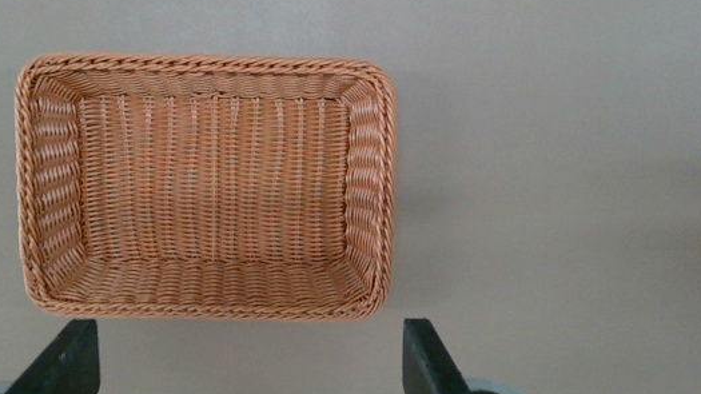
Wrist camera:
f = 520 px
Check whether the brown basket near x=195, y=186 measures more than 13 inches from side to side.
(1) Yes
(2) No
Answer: (2) No
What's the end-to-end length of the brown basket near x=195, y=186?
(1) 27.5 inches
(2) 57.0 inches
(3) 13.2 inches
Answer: (3) 13.2 inches
